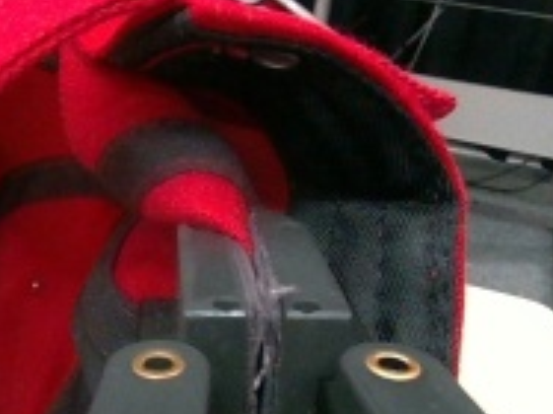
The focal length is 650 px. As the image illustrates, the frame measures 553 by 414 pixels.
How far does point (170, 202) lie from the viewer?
0.111 metres

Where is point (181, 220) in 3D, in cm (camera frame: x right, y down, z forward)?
(-1.6, 0.2, 10.8)

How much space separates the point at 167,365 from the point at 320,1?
1.654 meters

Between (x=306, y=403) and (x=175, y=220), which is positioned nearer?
(x=306, y=403)

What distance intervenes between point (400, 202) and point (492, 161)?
220.9 cm

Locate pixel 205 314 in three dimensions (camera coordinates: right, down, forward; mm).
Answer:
(-9, 13, 78)

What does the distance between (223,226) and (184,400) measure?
4.1cm

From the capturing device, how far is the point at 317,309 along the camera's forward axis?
82 millimetres

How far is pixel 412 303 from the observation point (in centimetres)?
12.2

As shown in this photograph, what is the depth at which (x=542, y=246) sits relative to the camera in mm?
1833

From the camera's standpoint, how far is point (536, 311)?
541 millimetres

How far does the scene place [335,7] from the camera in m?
2.025

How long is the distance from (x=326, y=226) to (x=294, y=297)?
0.179ft

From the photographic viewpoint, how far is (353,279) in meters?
0.129

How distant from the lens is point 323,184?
14.3cm

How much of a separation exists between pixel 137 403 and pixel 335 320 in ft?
0.092

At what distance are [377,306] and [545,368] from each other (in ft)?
1.341

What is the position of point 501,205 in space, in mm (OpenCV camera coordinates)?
(647, -1, 2016)

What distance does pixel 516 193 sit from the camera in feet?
6.855
